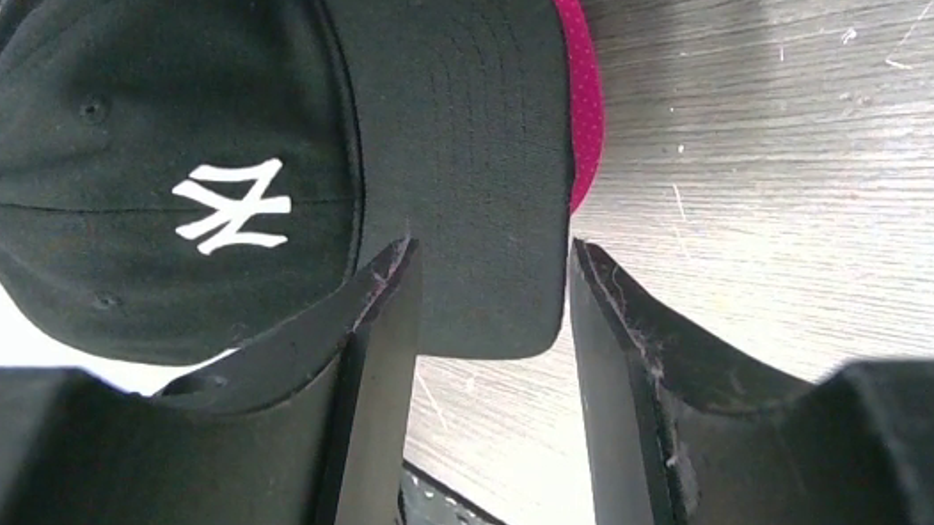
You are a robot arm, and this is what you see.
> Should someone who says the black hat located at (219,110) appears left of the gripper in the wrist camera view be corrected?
no
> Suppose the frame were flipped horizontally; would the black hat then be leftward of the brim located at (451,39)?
no
